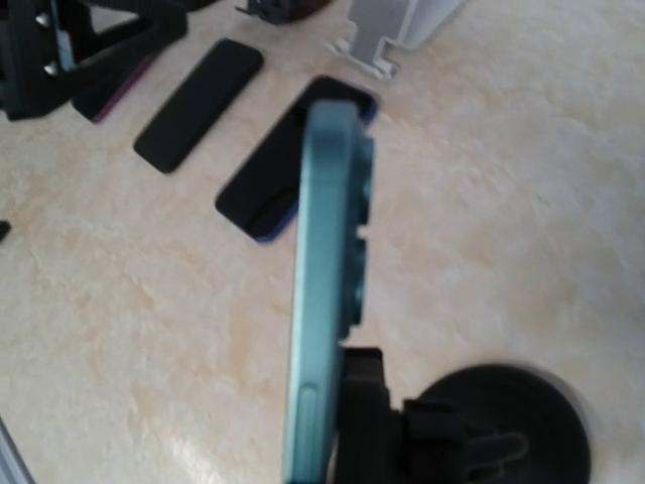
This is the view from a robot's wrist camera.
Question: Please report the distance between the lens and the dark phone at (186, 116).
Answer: Looks like 47.0 centimetres.

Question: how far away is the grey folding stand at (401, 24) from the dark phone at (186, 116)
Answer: approx 21.5 centimetres

